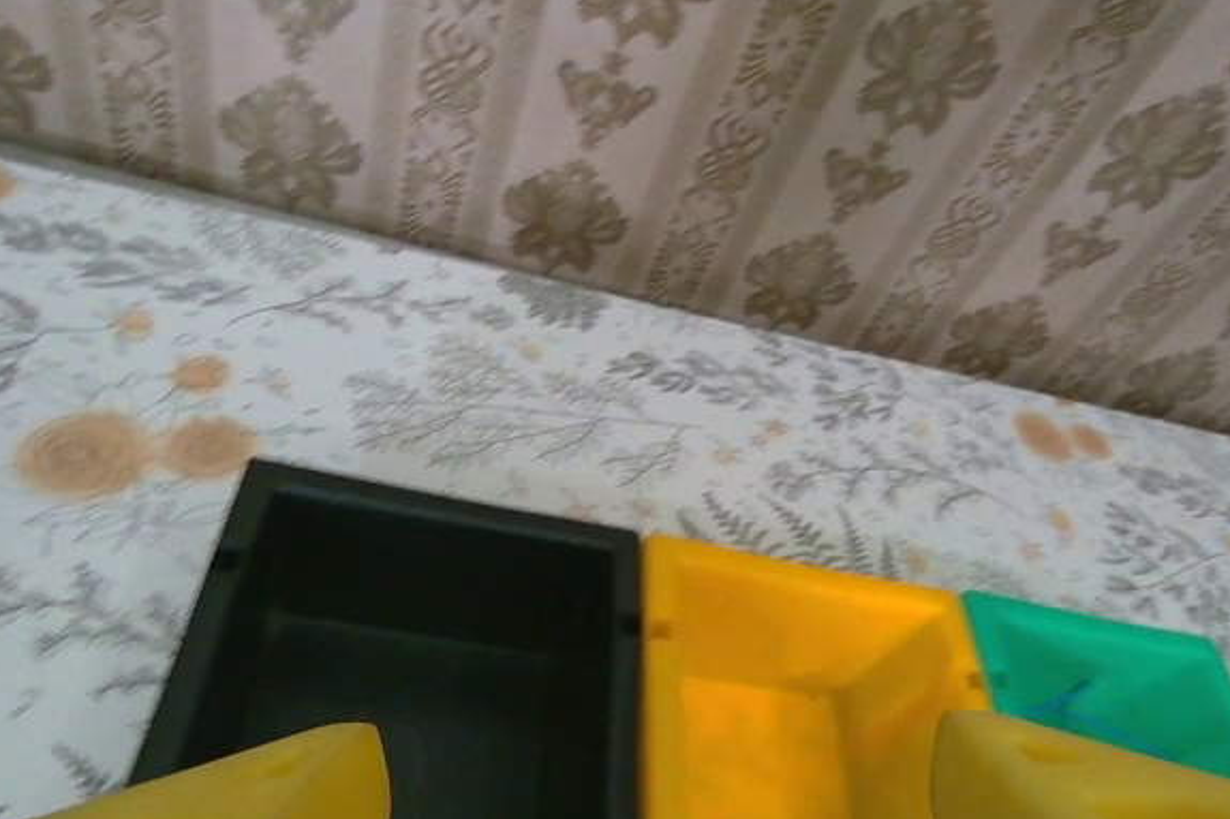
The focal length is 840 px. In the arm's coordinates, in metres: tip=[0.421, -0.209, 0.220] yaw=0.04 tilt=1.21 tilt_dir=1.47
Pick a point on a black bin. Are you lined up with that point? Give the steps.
Black bin: at (418, 648)
Going straight down, the gripper lands: below the picture
Gap right in the picture: about -0.017 m
Gap up in the picture: about 0.110 m
Picture right, in the arm's axes = (cos(yaw), sin(yaw)) = (cos(0.04), sin(0.04)) = (0.999, 0.040)
Picture up, in the arm's axes = (-sin(yaw), cos(yaw)) = (-0.040, 0.999)
Move = gap right * picture right + gap up * picture up = -0.017 * (0.999, 0.040) + 0.110 * (-0.040, 0.999) = (-0.021, 0.109) m
New position = tip + move = (0.421, -0.209) + (-0.021, 0.109) = (0.400, -0.100) m
Distance to move = sqrt((-0.021)^2 + 0.109^2) = 0.111 m
Lined up (within 0.02 m)? 0.111 >= 0.02, so no
